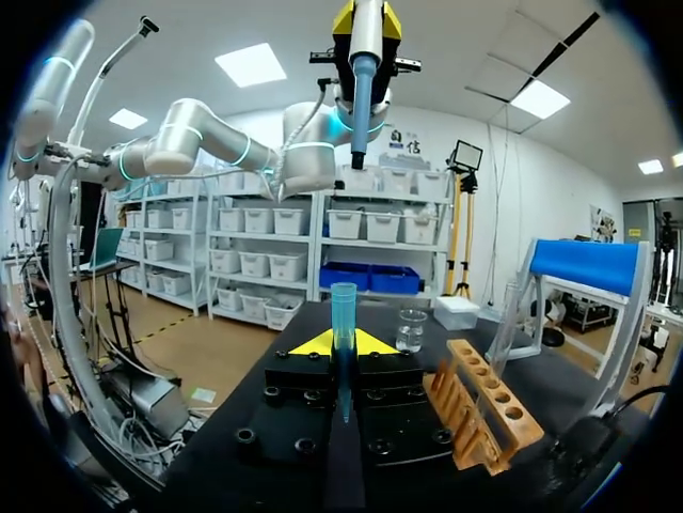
(1) Looking at this photo, what's the depth of the pipette @ <363, 95> (centimeters)? No need to be exact. Write numbers in words.
Solution: twelve centimetres
(2) Let me know the depth of the point at <337, 215>. Report lengths in centimeters. No need to be exact. Write numbers in words.
Solution: one hundred eighty-four centimetres
(3) closer one? the point at <371, 281> / the point at <350, 88>
Solution: the point at <350, 88>
(4) More than 580 centimetres between the camera and the point at <240, 125>? (yes/no)
Solution: no
